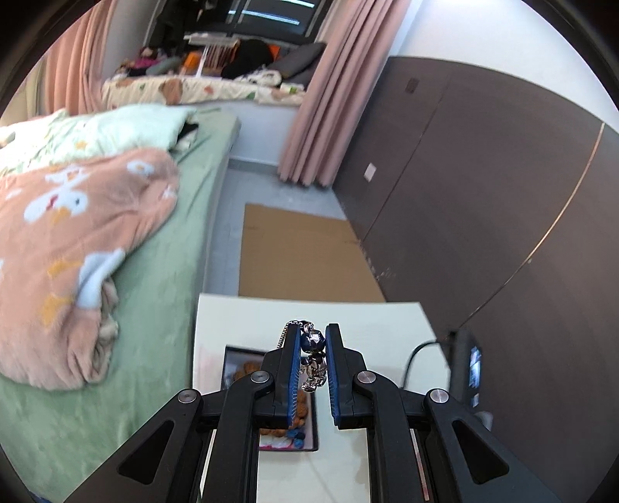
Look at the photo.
the silver charm z distance from camera (centimeters) ... 12
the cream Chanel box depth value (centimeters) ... Not found.
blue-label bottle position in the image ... Not in frame.
